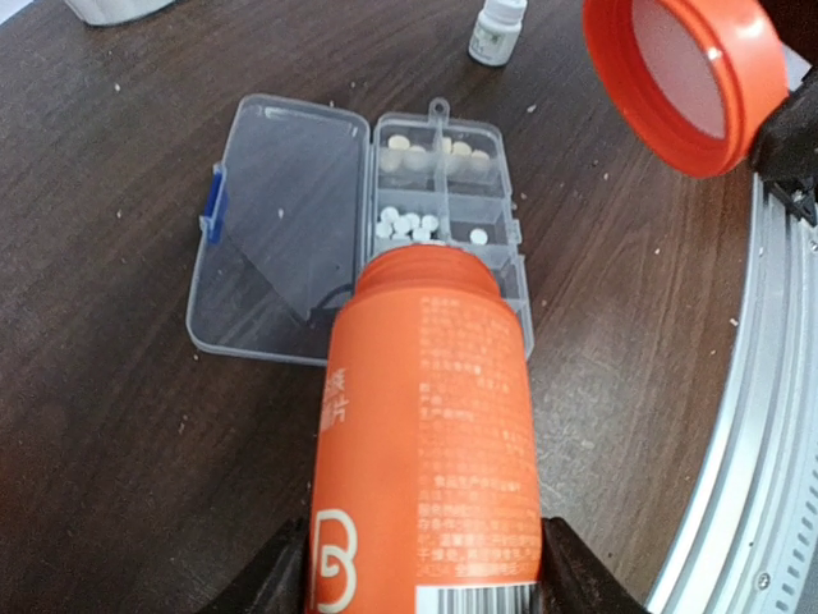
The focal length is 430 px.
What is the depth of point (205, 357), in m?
0.161
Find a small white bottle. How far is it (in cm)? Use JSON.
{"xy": [499, 26], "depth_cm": 22.7}
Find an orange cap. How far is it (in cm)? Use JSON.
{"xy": [692, 69], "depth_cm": 7.6}
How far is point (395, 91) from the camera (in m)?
0.232
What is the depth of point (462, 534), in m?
0.069
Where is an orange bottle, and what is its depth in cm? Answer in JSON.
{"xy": [424, 527], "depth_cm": 6.9}
